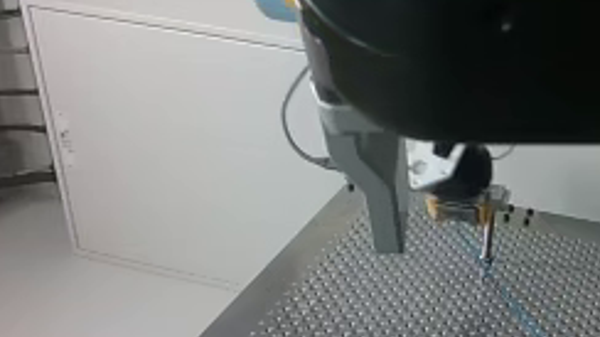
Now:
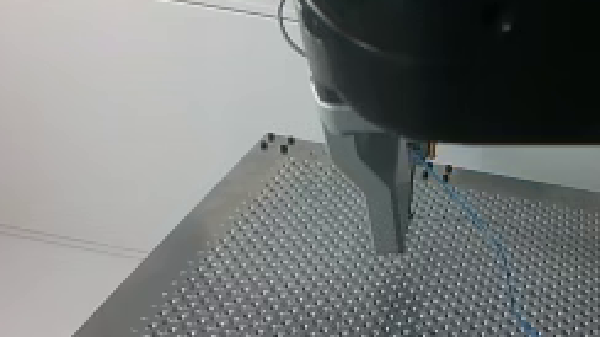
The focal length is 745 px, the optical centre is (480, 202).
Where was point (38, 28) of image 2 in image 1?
[149, 72]
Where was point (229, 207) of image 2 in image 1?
[316, 247]
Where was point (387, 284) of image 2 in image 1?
[465, 329]
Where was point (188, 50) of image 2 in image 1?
[284, 92]
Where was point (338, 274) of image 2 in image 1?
[417, 318]
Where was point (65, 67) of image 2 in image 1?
[172, 108]
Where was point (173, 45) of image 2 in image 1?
[271, 87]
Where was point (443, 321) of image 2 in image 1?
out of view
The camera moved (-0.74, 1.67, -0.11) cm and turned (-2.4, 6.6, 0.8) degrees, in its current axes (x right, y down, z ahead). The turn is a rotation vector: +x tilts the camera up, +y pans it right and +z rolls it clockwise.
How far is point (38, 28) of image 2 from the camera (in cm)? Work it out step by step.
Same point in image 1: (149, 72)
Lens distortion: small
Without the rotation = (149, 72) rotated by (2.4, -6.6, -0.8) degrees = (35, 36)
Parallax in y = 36 - 28 = 8 px, too small to triangulate
Estimated depth: about 161.6 cm
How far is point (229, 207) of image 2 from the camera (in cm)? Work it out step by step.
Same point in image 1: (316, 247)
Lens distortion: small
Without the rotation = (316, 247) rotated by (2.4, -6.6, -0.8) degrees = (224, 220)
Parallax in y = 220 - 207 = 13 px
Pixels from centre = 220 - 202 = 18 px
Depth = (focal length * move down - pixels from centre * move ahead) / parallax = (745 * 1.67 - 18 * (-0.11)) / 13 = (1244.15 - (-1.98)) / 13 = 1246.13 / 13 = 95.9 cm
